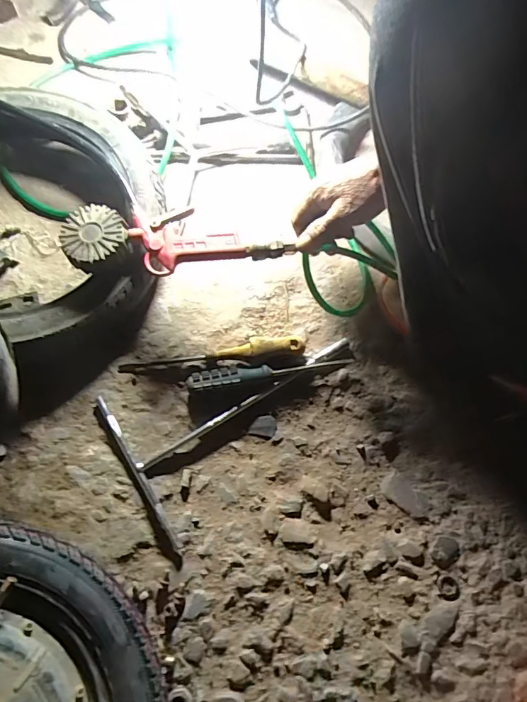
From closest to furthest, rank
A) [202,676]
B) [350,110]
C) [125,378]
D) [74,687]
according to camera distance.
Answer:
[74,687] → [202,676] → [125,378] → [350,110]

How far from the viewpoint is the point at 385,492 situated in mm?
517

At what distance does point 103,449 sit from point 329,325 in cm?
30.7

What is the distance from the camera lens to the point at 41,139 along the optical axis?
0.622m

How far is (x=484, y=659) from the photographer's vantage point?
46.5 cm

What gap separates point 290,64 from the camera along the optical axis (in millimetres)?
812

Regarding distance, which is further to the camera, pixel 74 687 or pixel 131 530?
pixel 131 530

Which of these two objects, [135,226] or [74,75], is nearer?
[135,226]

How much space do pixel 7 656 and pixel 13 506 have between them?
0.164m

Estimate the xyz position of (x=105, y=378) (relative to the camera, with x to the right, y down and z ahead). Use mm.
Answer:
(-186, 33, 538)

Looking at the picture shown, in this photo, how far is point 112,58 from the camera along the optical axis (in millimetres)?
711

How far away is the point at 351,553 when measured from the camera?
19.54 inches

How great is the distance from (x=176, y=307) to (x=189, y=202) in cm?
17.5

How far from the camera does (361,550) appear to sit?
0.498m

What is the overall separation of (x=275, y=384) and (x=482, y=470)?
25.8cm

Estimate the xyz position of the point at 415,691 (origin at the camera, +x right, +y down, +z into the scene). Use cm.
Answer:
(15.2, 34.0, 45.8)

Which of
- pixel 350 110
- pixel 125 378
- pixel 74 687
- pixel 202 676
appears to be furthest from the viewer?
pixel 350 110

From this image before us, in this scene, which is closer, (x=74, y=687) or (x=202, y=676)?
(x=74, y=687)

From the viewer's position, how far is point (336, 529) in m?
0.506

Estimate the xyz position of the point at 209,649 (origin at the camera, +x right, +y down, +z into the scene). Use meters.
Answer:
(-0.055, 0.300, 0.458)

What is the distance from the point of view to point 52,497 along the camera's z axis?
0.491 m

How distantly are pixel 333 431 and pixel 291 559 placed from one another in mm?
147

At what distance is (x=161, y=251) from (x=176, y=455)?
0.227 meters
